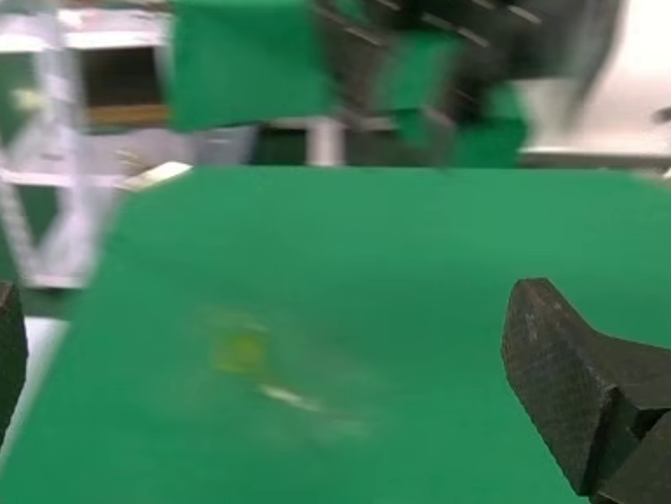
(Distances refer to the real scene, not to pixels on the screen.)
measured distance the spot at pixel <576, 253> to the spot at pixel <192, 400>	0.37 m
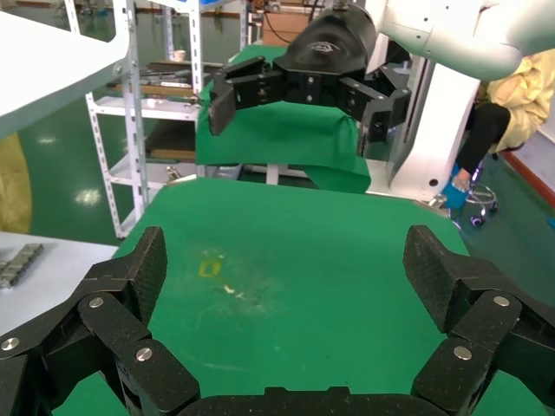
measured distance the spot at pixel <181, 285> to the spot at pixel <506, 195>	2.90 m
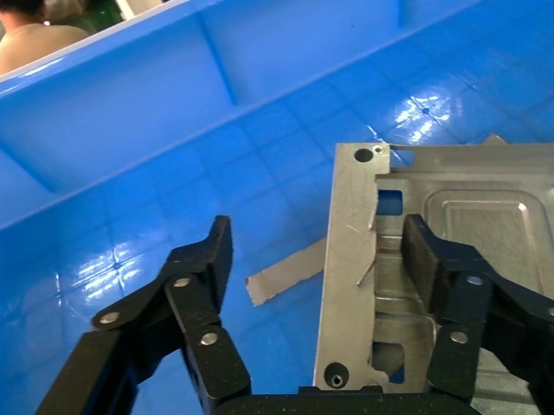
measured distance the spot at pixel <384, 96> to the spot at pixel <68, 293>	0.30 m
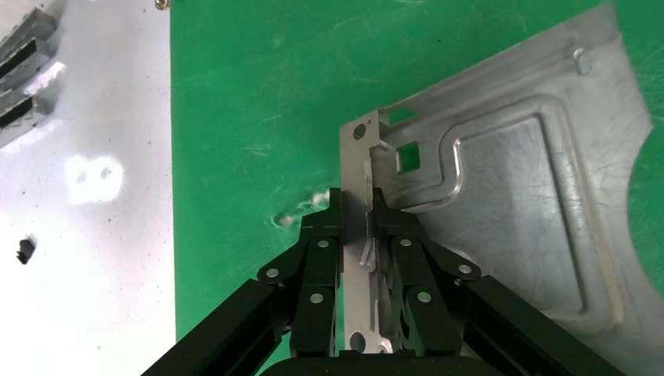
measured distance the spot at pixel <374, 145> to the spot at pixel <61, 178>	0.47 m
